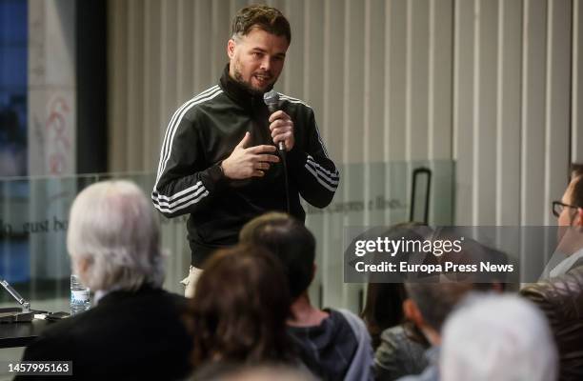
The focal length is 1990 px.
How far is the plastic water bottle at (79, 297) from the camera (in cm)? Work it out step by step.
Edge pixels: (74, 274), (73, 314)
Real size ≈ 14.2 cm
Size in pixels = √((74 − 73)² + (314 − 274)²) = 40 px
Depth = focal length × real size ÷ size in pixels = 1990 × 14.2 ÷ 40 = 706.5 cm
